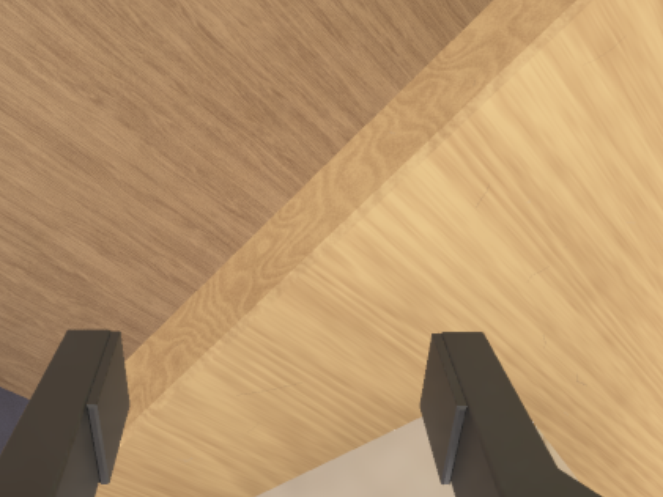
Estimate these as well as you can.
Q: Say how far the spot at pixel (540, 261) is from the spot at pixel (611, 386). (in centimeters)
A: 7.9
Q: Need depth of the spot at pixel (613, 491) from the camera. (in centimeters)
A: 29.1
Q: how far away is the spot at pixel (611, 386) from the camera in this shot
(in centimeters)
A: 24.5
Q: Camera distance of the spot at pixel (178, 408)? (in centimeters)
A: 17.9
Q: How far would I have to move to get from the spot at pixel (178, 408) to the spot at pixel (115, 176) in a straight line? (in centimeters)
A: 90.0
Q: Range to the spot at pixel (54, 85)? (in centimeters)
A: 89.5
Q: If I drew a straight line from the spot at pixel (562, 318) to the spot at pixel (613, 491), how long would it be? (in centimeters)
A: 12.2
